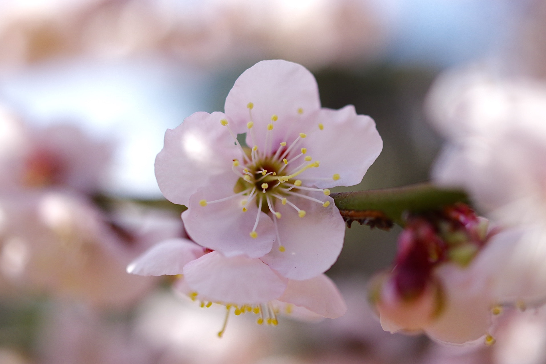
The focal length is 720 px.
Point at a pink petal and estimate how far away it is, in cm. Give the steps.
Location: (233, 279)
Edges: (184, 271), (285, 287)
Span in the image = sqrt((285 - 184)^2 + (287 - 271)^2) = 102 px
Real span ≈ 1.1 cm
Depth = focal length * real span / span in the image = 720 * 1.1 / 102 = 7.8 cm
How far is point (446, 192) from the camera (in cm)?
9.2
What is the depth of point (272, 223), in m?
0.089
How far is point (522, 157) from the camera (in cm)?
9.3
